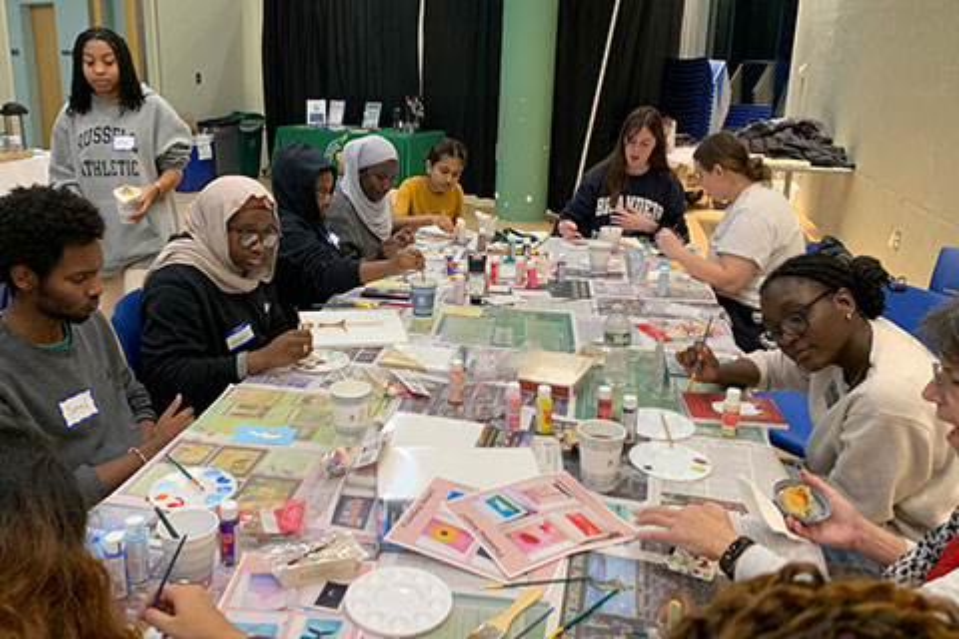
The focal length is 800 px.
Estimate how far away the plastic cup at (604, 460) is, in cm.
162.4
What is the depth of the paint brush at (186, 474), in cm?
158.5
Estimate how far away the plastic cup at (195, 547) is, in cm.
129.2
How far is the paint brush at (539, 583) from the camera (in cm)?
131.4
